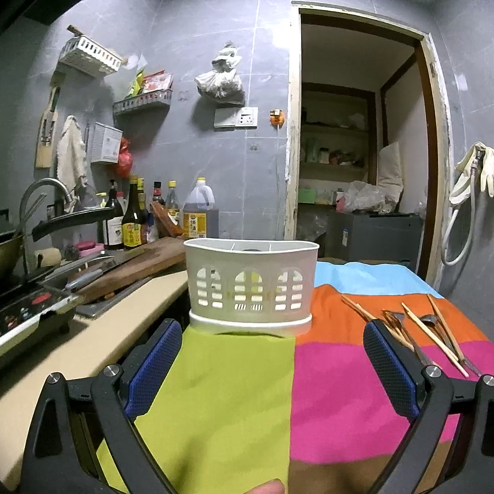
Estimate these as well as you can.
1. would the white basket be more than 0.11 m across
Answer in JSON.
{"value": true}
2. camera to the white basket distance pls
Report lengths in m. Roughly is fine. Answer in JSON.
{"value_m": 0.30}
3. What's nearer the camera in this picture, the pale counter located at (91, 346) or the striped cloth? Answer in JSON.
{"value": "striped cloth"}
